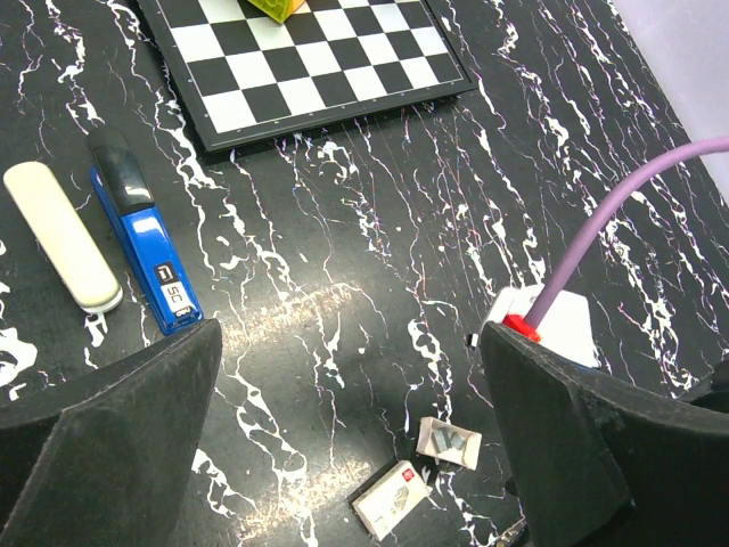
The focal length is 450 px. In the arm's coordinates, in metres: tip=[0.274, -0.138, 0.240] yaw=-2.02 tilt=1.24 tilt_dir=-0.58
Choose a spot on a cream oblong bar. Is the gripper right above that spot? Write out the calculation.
Cream oblong bar: pixel (37, 193)
Spot straight below the gripper: (248, 389)
Error right in the picture ≈ -0.155 m
Error up in the picture ≈ 0.113 m
Picture right, in the arm's axes = (cos(yaw), sin(yaw)) = (cos(-2.02), sin(-2.02)) = (-0.434, -0.901)
Picture up, in the arm's axes = (-sin(yaw), cos(yaw)) = (0.901, -0.434)
Move = error right · picture right + error up · picture up = -0.155 · (-0.434, -0.901) + 0.113 · (0.901, -0.434) = (0.169, 0.091) m
Target = tip + move = (0.274, -0.138) + (0.169, 0.091) = (0.443, -0.047) m
Distance to move = √(0.169² + 0.091²) = 0.192 m
Lined up (within 0.02 m)? 0.192 ≥ 0.02, so no
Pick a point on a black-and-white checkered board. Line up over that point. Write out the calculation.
Black-and-white checkered board: pixel (256, 79)
Spot straight below the gripper: (248, 389)
Error right in the picture ≈ -0.021 m
Error up in the picture ≈ 0.270 m
Picture right, in the arm's axes = (cos(yaw), sin(yaw)) = (cos(-2.02), sin(-2.02)) = (-0.434, -0.901)
Picture up, in the arm's axes = (-sin(yaw), cos(yaw)) = (0.901, -0.434)
Move = error right · picture right + error up · picture up = -0.021 · (-0.434, -0.901) + 0.270 · (0.901, -0.434) = (0.252, -0.098) m
Target = tip + move = (0.274, -0.138) + (0.252, -0.098) = (0.526, -0.236) m
Distance to move = √(0.252² + (-0.098)²) = 0.270 m
Lined up already (within 0.02 m)? 0.270 ≥ 0.02, so no
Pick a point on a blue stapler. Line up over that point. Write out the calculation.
Blue stapler: pixel (117, 179)
Spot straight below the gripper: (248, 389)
Error right in the picture ≈ -0.109 m
Error up in the picture ≈ 0.129 m
Picture right, in the arm's axes = (cos(yaw), sin(yaw)) = (cos(-2.02), sin(-2.02)) = (-0.434, -0.901)
Picture up, in the arm's axes = (-sin(yaw), cos(yaw)) = (0.901, -0.434)
Move = error right · picture right + error up · picture up = -0.109 · (-0.434, -0.901) + 0.129 · (0.901, -0.434) = (0.164, 0.042) m
Target = tip + move = (0.274, -0.138) + (0.164, 0.042) = (0.438, -0.096) m
Distance to move = √(0.164² + 0.042²) = 0.169 m
Lined up already (within 0.02 m)? 0.169 ≥ 0.02, so no
